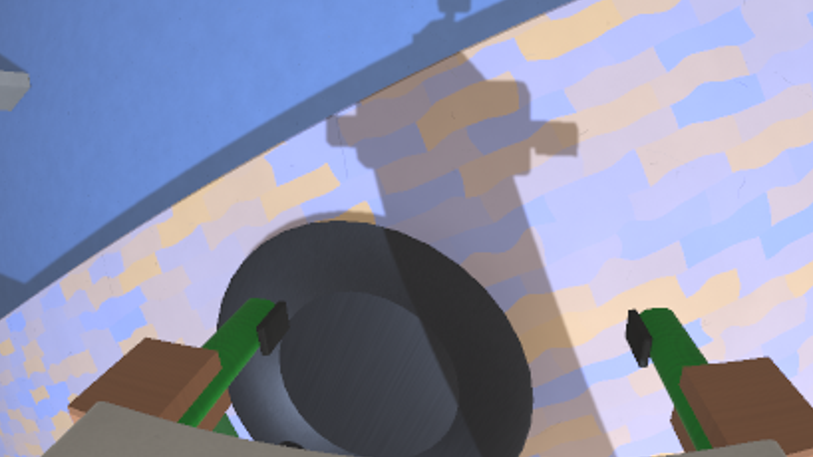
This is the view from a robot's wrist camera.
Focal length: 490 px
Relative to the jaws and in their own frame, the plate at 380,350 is 69 mm to the left, 128 mm down and 181 mm forward.
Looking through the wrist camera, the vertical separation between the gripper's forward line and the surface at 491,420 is 171 mm down.
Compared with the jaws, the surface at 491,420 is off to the right.
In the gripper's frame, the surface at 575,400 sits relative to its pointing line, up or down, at 158 mm down.
